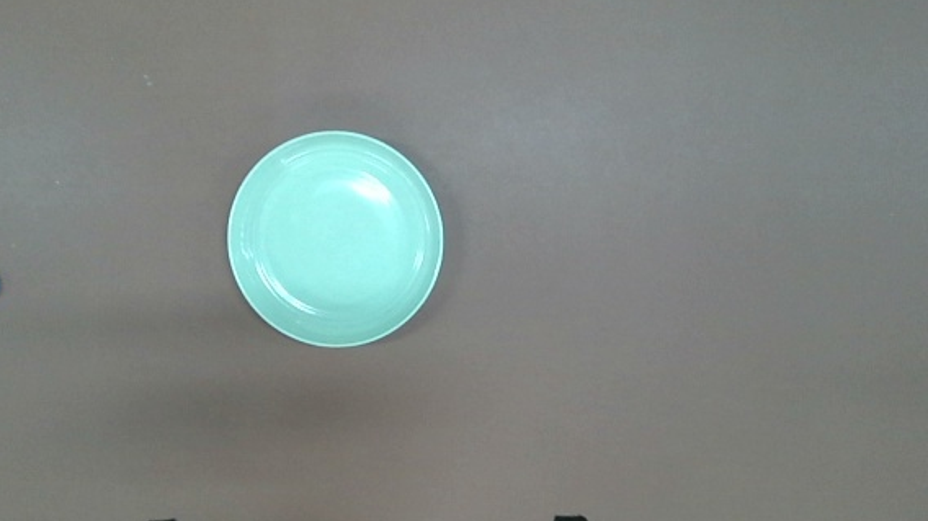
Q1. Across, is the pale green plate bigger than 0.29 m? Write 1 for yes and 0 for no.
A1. 0

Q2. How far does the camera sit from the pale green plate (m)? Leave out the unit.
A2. 0.603

